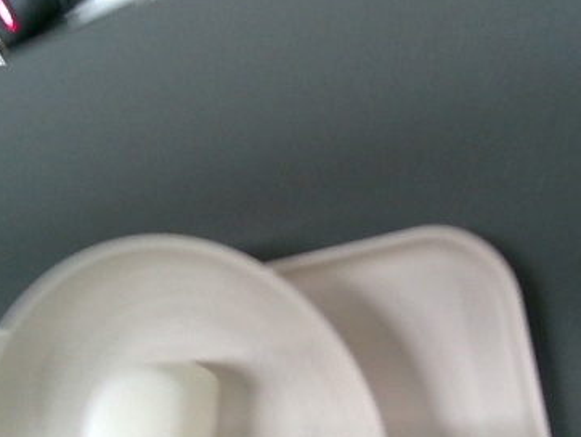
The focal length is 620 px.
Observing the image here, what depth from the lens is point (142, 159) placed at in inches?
12.36

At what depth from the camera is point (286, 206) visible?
0.278 m

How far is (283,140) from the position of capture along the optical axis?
28.4cm

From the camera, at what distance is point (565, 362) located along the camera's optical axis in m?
0.220

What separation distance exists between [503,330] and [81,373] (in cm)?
19.4

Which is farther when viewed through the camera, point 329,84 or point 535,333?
point 329,84

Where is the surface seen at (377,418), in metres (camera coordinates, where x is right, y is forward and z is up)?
(0.035, 0.240, -0.080)

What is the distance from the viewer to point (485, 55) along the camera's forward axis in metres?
0.253

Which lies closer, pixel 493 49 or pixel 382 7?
pixel 493 49

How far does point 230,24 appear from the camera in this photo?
1.003 feet

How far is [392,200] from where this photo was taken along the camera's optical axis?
259 mm

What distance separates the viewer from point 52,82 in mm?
346

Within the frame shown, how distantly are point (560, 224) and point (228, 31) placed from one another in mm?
177

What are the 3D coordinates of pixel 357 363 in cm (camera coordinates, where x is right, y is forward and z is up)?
(2.7, 24.7, -5.9)

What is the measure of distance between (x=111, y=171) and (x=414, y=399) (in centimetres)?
18.6

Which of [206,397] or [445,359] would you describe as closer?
[445,359]

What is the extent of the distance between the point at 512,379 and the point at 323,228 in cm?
10.0

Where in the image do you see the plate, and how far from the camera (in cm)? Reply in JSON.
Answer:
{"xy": [316, 426], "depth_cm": 24.9}
